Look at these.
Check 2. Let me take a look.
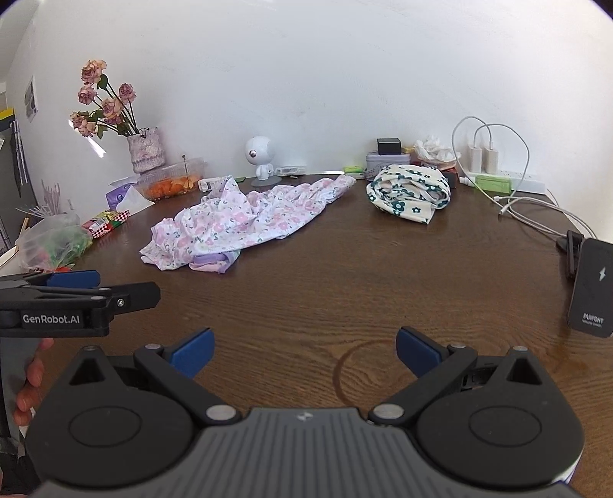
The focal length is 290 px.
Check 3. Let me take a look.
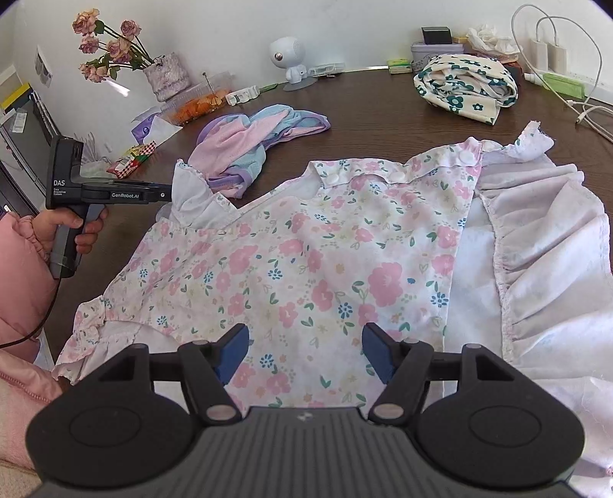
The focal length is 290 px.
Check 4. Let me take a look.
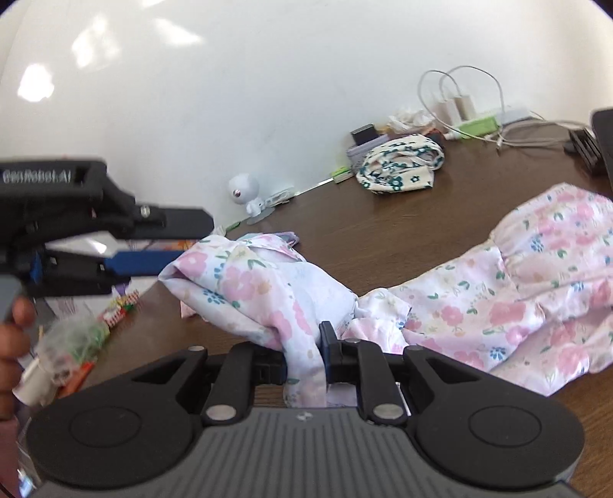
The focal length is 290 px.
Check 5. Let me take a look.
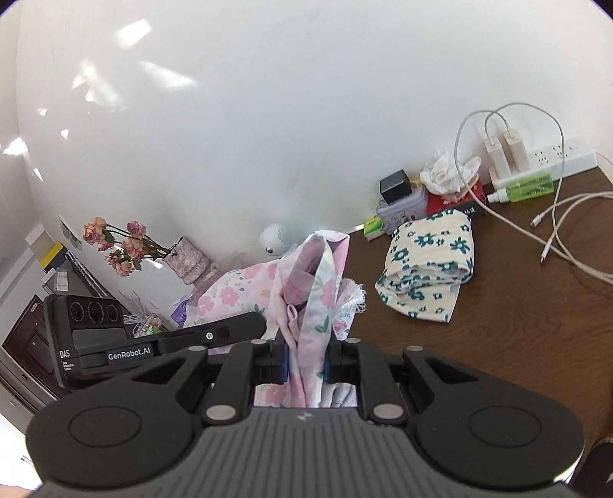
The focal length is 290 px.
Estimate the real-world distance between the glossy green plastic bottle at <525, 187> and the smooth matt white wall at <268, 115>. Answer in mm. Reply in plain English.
Approximately 521mm.
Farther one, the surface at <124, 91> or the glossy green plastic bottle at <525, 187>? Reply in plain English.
The surface at <124, 91> is further.
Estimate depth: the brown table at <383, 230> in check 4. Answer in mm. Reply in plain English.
It's roughly 344mm from the lens.
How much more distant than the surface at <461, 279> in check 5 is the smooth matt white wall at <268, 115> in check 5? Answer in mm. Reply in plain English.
My estimate is 213mm.
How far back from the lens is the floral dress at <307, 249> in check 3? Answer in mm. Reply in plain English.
Approximately 208mm.
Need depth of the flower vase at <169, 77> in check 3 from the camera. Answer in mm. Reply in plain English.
About 720mm from the camera.
